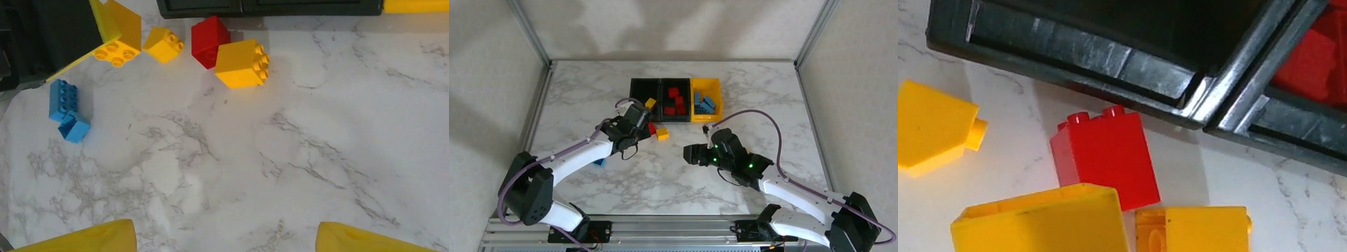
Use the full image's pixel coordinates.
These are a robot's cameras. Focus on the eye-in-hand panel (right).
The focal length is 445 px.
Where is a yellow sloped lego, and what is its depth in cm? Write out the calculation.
Location: (925, 129)
Edges: (917, 174), (948, 94)
Apparent size = sqrt((948 - 917)^2 + (174 - 94)^2) = 86 px
Real size: about 3.3 cm
Depth = focal length * real size / apparent size = 445 * 3.3 / 86 = 17.1 cm
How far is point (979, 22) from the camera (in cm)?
16.4
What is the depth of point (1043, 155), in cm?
20.2
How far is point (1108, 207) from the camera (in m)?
0.083
